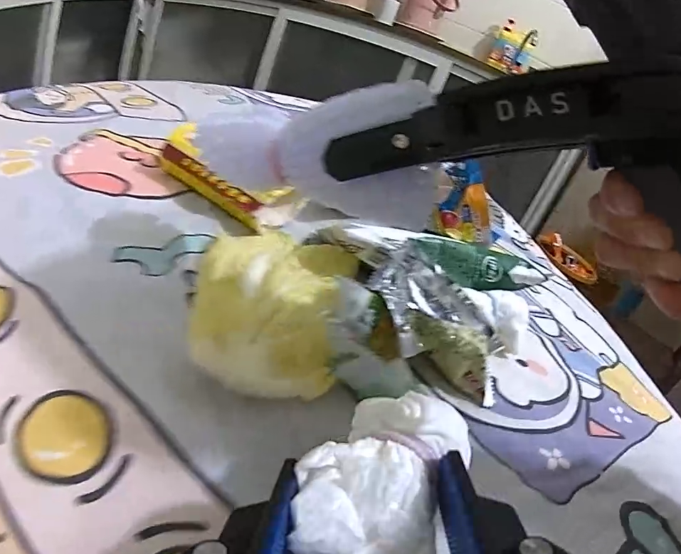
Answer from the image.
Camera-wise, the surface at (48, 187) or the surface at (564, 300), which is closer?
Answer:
surface at (48, 187)
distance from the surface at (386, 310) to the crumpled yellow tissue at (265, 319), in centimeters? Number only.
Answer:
6.5
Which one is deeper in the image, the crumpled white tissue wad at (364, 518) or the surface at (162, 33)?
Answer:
surface at (162, 33)
